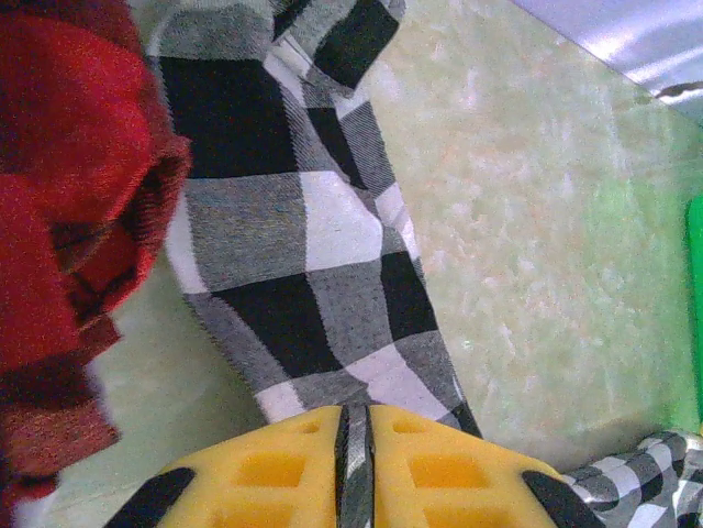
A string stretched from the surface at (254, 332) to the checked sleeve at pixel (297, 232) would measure 0.039 meters.
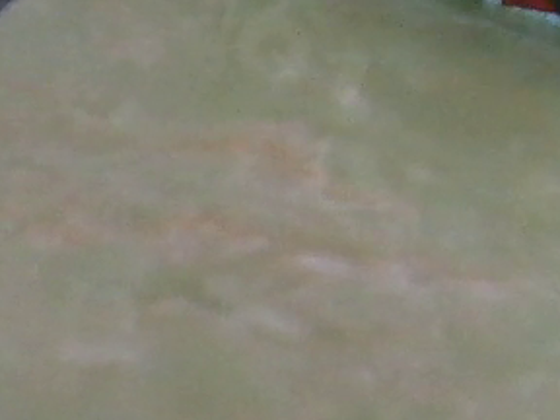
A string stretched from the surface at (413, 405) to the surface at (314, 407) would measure 0.027 meters.
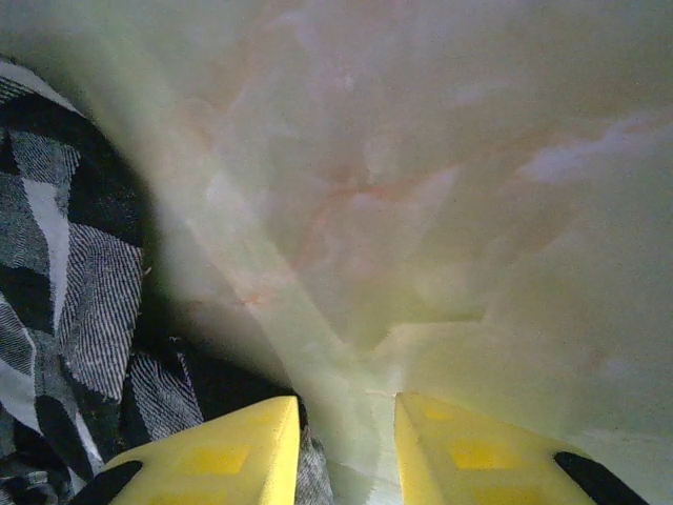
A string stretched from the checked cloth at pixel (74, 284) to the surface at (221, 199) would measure 0.047 meters.
